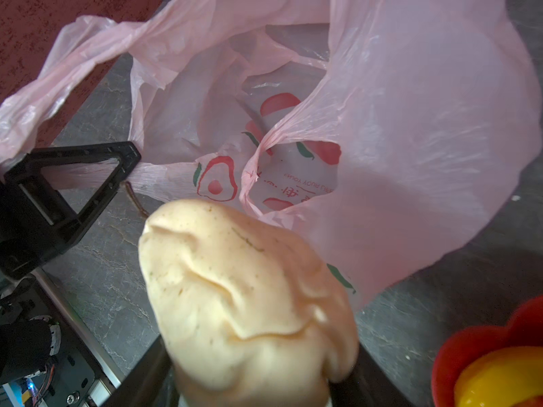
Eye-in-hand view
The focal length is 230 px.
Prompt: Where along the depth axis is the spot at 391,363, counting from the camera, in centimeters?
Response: around 25.2cm

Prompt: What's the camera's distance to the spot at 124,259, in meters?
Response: around 0.322m

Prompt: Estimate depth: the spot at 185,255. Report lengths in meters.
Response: around 0.077m

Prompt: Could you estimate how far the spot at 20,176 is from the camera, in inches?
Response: around 4.7in

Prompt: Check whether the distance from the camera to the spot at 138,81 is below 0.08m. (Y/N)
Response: N

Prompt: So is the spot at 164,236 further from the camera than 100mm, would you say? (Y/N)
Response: N

